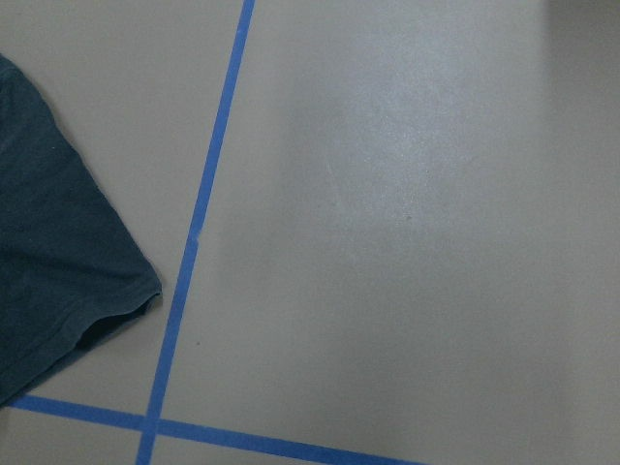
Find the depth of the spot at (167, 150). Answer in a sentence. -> The spot at (167, 150) sits about 359 mm away.
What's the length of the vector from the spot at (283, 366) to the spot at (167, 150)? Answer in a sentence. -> That's roughly 192 mm.
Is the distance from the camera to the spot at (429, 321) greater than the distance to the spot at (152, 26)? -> no
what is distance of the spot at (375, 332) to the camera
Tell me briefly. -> 304 mm, roughly.
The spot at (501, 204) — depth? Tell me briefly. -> About 322 mm.
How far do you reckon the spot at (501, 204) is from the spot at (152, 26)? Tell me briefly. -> roughly 328 mm
